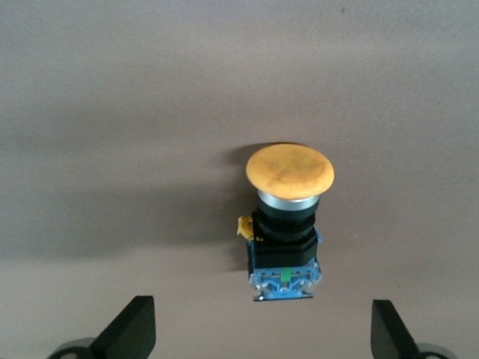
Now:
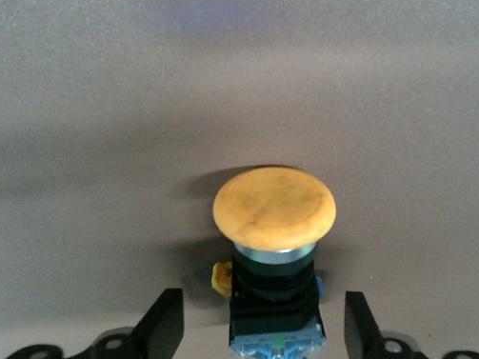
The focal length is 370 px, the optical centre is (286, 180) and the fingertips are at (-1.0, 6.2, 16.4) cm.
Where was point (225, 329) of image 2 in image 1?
[240, 272]
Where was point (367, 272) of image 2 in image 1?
[352, 231]
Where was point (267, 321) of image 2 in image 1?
[280, 258]
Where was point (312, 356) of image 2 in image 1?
[310, 290]
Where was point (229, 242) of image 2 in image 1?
[256, 195]
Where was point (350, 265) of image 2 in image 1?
[340, 223]
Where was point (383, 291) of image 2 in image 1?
[364, 247]
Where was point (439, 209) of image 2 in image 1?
[420, 181]
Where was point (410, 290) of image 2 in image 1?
[386, 247]
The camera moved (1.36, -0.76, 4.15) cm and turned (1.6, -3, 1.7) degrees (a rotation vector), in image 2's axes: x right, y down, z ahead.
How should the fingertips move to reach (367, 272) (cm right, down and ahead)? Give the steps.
Same point in image 1: (352, 231)
Lens distortion: small
Corrected for the turn = (352, 231) rotated by (-1.6, 3, -1.7) degrees = (374, 240)
Parallax in y = 240 - 272 = -32 px
Pixels from centre = 240 - 180 = 60 px
Depth = (focal length * move down - pixels from centre * move ahead) / parallax = (370 * (-0.76) - 60 * 4.15) / (-32) = (-281.2 - 249) / (-32) = -530.2 / (-32) = 16.6 cm
Right of the camera = (x - centre x) * depth / focal length = (367 - 286) * 16.6 / 370 = 3.6 cm
Down from the camera = (y - centre y) * depth / focal length = (272 - 180) * 16.6 / 370 = 4.1 cm
From the fingertips = (right, down, depth) - fingertips = (3.6, 4.1, 16.6) - (-1.0, 6.2, 16.4) = (4.6, -2.1, 0.2) cm
Is that point where the fingertips would close? no
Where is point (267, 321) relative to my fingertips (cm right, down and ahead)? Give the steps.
Same point in image 1: (280, 258)
Lens distortion: small
Corrected for the turn = (280, 258) rotated by (-1.6, 3, -1.7) degrees = (302, 269)
Parallax in y = 269 - 321 = -52 px
Pixels from centre = 269 - 180 = 89 px
Depth = (focal length * move down - pixels from centre * move ahead) / parallax = (370 * (-0.76) - 89 * 4.15) / (-52) = (-281.2 - 369.35) / (-52) = -650.55 / (-52) = 12.5 cm
Right of the camera = (x - centre x) * depth / focal length = (267 - 286) * 12.5 / 370 = -0.6 cm
Down from the camera = (y - centre y) * depth / focal length = (321 - 180) * 12.5 / 370 = 4.8 cm
From the fingertips = (right, down, depth) - fingertips = (-0.6, 4.8, 12.5) - (-1.0, 6.2, 16.4) = (0.4, -1.4, -3.9) cm
Is that point where the fingertips would close? maybe
